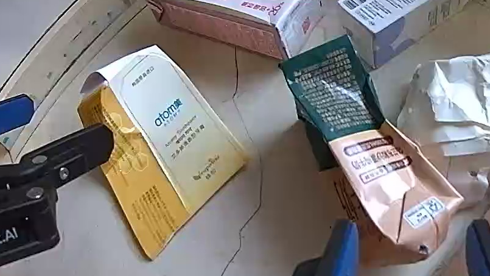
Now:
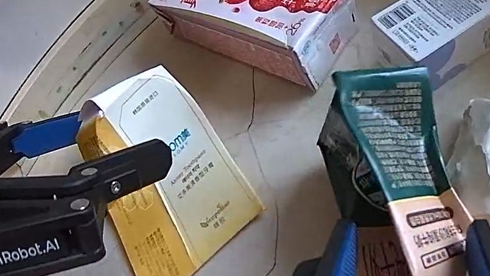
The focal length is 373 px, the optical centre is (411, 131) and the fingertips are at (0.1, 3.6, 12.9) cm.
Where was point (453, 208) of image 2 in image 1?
[394, 137]
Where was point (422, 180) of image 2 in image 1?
[361, 120]
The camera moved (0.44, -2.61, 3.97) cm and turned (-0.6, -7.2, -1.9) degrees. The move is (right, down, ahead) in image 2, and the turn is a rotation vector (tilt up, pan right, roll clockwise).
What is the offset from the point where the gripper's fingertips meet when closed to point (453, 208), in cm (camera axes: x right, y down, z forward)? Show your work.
In image 1: (394, 137)
Lens distortion: small
Corrected for the turn = (394, 137) rotated by (0.6, 7.2, 1.9) degrees = (441, 133)
Disparity in y = 133 − 208 = -75 px
Pixels from centre = 133 − 131 = 2 px
Depth = (focal length × move down − pixels from centre × move ahead) ÷ disparity = (373 × (-2.61) − 2 × 3.97) ÷ (-75) = (-973.53 − 7.94) ÷ (-75) = -981.47 ÷ (-75) = 13.1 cm
Right of the camera = (x − centre x) × depth ÷ focal length = (453 − 411) × 13.1 ÷ 373 = 1.5 cm
Down from the camera = (y − centre y) × depth ÷ focal length = (208 − 131) × 13.1 ÷ 373 = 2.7 cm
Offset = (right, down, depth) − fingertips = (1.5, 2.7, 13.1) − (0.1, 3.6, 12.9) = (1.4, -0.9, 0.2) cm
Between the fingers? yes
